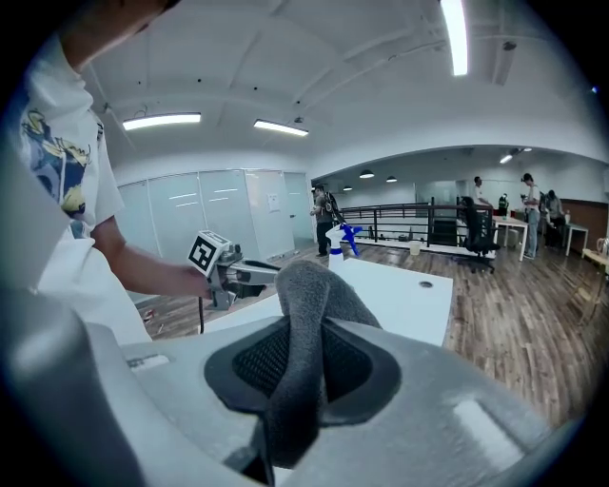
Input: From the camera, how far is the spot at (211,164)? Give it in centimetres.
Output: 258.7
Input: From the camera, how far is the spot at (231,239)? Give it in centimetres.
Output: 307.7
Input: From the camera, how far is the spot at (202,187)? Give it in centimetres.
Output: 253.7
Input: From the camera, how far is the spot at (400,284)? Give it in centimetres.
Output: 55.4
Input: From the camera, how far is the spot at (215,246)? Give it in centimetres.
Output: 24.2
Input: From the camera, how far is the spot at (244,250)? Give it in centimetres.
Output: 329.8
